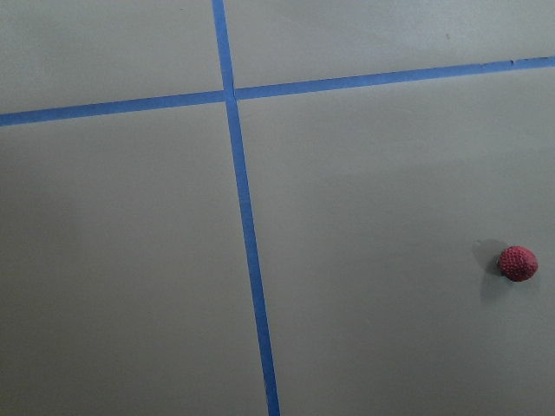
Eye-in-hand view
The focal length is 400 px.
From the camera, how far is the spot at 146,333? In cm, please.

33.4 cm

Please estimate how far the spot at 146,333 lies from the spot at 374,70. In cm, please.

30.0 cm

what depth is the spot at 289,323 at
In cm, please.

34.6 cm

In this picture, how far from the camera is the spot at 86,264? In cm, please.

33.1 cm

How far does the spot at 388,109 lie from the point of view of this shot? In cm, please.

36.0 cm

